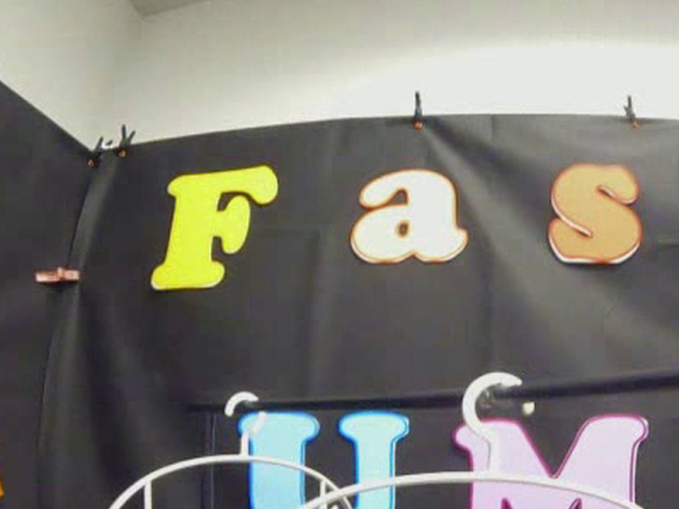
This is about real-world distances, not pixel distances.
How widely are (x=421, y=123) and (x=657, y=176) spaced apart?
52.5 cm

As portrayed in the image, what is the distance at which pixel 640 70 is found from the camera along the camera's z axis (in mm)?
1450

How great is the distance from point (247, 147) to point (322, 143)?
0.586 ft

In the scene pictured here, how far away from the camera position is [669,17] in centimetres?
154.9

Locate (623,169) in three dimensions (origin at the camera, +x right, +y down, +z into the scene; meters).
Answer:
(0.575, -0.216, 1.006)

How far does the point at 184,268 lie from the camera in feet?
3.660

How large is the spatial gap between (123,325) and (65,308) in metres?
0.160

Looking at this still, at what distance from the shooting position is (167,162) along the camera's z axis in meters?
1.272

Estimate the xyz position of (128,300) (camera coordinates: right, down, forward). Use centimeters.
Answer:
(-45.8, 10.0, 111.3)

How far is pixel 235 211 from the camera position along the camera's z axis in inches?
45.28

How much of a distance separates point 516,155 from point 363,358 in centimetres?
56.4

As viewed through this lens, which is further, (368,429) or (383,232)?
(383,232)

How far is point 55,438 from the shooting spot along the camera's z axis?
3.148ft

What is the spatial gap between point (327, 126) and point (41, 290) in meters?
0.766

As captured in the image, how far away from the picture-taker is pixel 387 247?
103.4cm

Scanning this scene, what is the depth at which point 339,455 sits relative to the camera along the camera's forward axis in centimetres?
85.5

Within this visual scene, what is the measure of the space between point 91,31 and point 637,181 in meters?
2.027

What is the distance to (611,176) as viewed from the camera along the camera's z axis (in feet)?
3.288

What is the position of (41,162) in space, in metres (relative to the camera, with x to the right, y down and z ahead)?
(-0.728, -0.271, 1.175)

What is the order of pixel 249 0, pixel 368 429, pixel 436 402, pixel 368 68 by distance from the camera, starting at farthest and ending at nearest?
pixel 249 0
pixel 368 68
pixel 368 429
pixel 436 402

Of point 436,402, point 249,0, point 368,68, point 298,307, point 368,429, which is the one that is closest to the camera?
point 436,402

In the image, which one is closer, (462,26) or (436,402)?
(436,402)

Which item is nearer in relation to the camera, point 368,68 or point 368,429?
point 368,429
